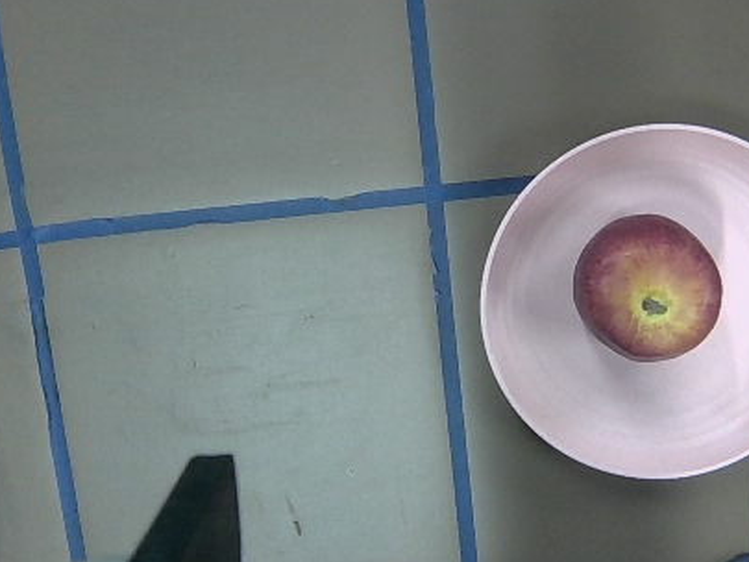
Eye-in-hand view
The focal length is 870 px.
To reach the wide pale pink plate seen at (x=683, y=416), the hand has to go right.
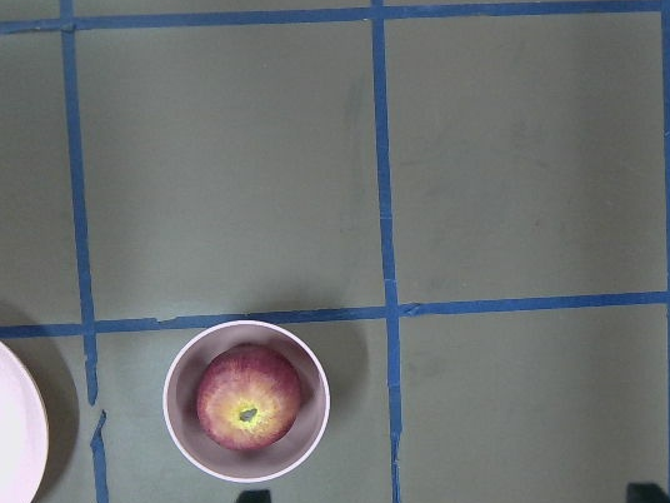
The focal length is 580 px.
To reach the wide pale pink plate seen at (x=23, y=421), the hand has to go left.
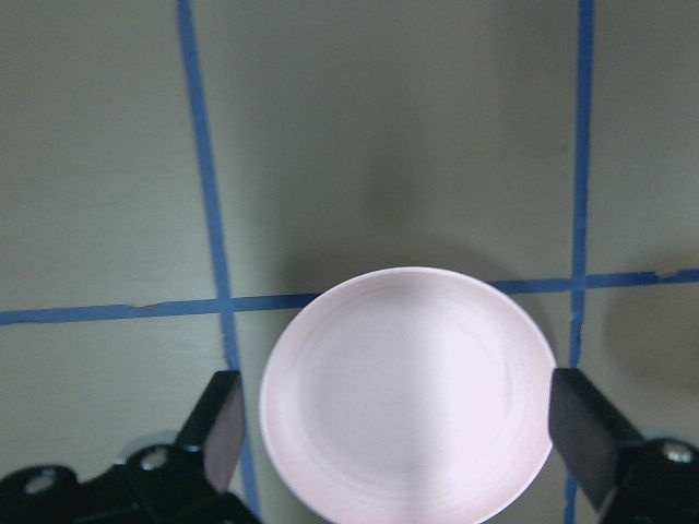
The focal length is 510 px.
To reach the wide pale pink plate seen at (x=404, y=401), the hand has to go right.
